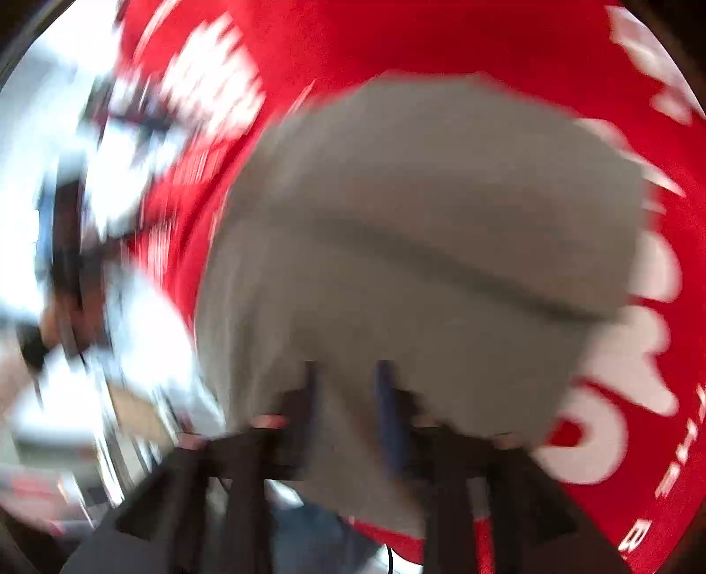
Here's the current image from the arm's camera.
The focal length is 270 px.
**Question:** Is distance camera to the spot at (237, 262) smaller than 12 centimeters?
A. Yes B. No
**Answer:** B. No

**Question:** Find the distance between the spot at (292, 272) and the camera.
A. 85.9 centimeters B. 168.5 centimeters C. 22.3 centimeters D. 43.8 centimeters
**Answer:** C. 22.3 centimeters

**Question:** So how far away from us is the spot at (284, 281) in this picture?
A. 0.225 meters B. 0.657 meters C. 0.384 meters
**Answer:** A. 0.225 meters

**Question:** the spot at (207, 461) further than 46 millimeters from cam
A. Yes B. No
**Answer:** A. Yes

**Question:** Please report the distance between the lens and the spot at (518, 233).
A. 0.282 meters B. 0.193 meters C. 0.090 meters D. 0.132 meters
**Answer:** D. 0.132 meters

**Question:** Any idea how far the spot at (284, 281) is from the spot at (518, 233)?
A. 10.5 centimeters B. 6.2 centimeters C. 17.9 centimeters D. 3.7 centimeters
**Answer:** C. 17.9 centimeters

